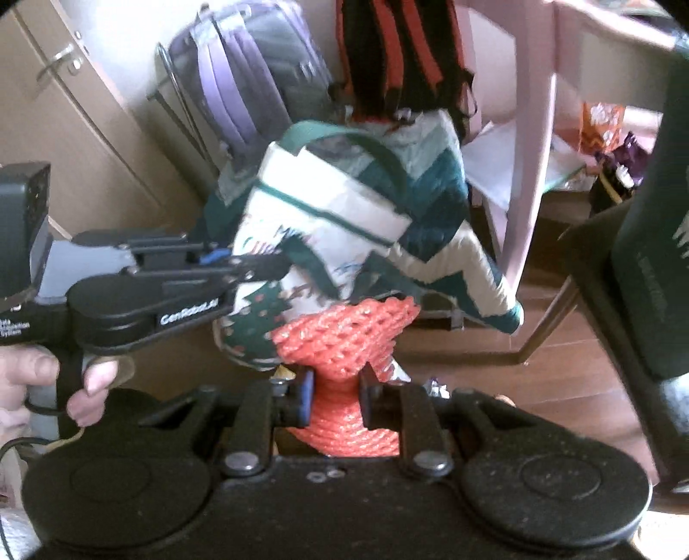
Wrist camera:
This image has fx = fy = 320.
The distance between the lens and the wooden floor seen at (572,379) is 606 mm.
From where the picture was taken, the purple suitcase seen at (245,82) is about 498 mm away.
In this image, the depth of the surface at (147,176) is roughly 876 mm.
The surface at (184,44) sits 437 mm from the camera.
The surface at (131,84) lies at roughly 632 mm from the camera.
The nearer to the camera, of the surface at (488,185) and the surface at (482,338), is the surface at (488,185).
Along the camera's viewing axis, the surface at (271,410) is 79 mm out.
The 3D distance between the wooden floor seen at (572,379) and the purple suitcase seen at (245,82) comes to 971 mm.
